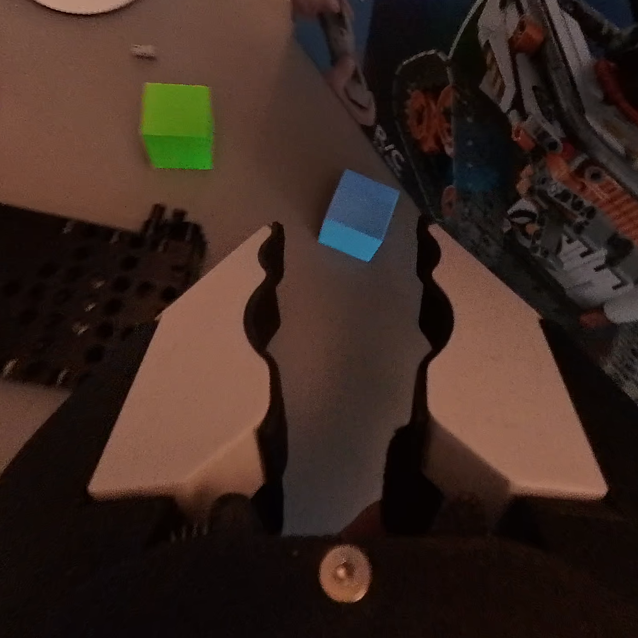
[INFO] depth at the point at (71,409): 7.8 centimeters.
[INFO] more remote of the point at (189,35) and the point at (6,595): The point at (189,35).
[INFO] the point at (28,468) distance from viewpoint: 7.0 centimeters.
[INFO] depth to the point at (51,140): 19.1 centimeters.
